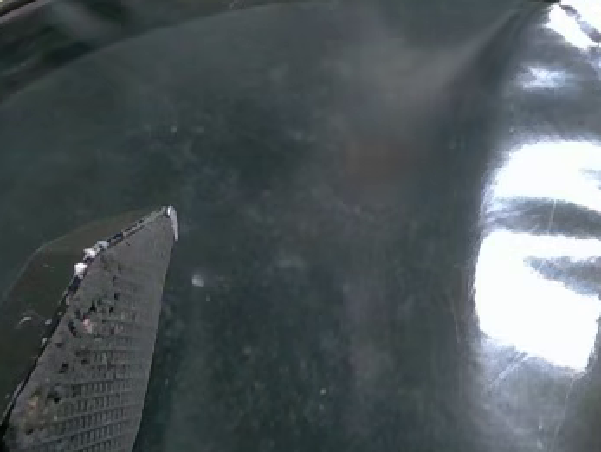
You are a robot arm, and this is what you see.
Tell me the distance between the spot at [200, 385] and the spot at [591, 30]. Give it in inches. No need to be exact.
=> 4 inches
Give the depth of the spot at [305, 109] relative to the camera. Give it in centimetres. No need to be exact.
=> 13 centimetres
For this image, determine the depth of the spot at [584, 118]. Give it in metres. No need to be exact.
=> 0.11 metres
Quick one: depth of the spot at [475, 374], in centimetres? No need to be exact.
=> 9 centimetres
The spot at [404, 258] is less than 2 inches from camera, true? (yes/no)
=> no
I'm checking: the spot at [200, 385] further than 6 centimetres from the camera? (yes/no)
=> yes
